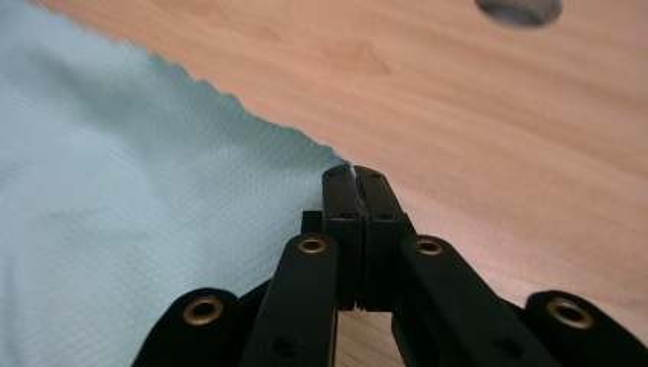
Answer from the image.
Tell me by how much pixel (x=243, y=19) is farther from the camera than pixel (x=123, y=321). -> 10 cm
By what amount is pixel (x=512, y=129) deeper than pixel (x=257, y=207)? -> 4 cm
Which lies at a shorter distance from the camera: pixel (x=217, y=156) or pixel (x=465, y=55)? -> pixel (x=217, y=156)
What's the depth of the cloth at (x=129, y=184) in this frame? -> 14 cm
what is distance between pixel (x=535, y=32) and pixel (x=243, y=19) -> 17 cm
Not the pixel distance, the real one: how far is the cloth at (x=129, y=184) from pixel (x=217, y=156)? -> 5 cm
